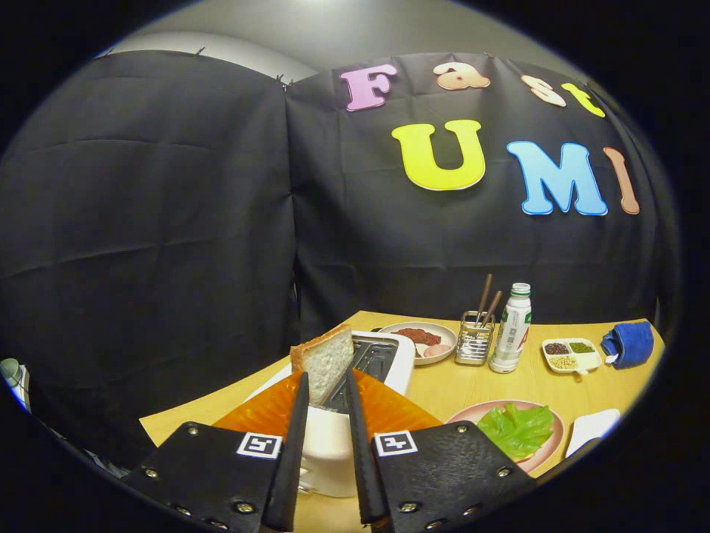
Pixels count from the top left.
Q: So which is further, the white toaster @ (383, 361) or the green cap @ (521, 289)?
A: The green cap.
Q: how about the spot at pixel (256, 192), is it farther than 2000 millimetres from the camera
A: No.
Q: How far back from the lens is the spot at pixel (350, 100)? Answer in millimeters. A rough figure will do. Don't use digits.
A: Seven hundred ninety millimetres.
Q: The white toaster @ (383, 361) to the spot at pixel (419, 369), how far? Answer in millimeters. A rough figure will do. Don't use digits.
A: Two hundred sixty-seven millimetres.
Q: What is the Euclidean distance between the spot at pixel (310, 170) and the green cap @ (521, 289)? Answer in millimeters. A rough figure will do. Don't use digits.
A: Eight hundred fifty-seven millimetres.
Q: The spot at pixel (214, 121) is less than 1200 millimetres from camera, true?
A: Yes.
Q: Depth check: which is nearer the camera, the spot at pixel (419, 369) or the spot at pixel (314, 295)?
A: The spot at pixel (419, 369).
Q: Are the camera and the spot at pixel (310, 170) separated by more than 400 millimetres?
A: Yes.
